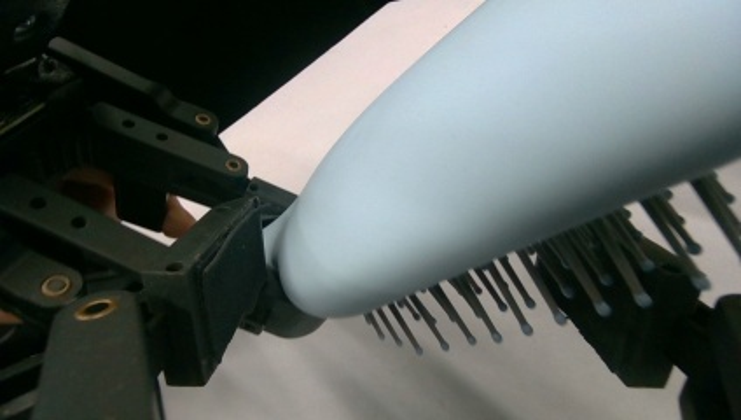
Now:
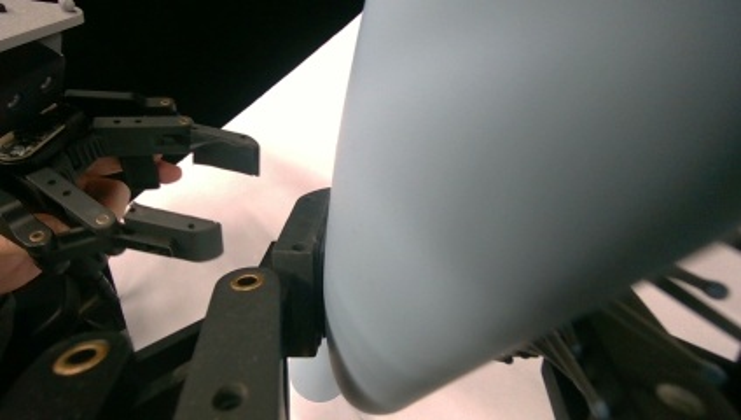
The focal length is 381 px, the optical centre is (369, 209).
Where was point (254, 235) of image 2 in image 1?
hidden
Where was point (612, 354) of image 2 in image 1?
on the gripper
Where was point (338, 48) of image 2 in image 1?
[337, 55]
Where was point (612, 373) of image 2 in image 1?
on the gripper
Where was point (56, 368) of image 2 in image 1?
on the gripper
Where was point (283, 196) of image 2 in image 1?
hidden
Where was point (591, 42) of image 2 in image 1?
out of view
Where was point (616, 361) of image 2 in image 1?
on the gripper
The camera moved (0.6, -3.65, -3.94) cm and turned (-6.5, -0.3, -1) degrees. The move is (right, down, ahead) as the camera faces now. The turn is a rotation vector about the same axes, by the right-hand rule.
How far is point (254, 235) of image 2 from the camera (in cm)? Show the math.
Same point in image 1: hidden, so can't triangulate
Depth ≈ 31.1 cm
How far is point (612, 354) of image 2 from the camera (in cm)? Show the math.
Same point in image 1: it moves with the camera, so can't triangulate
Depth ≈ 5.8 cm
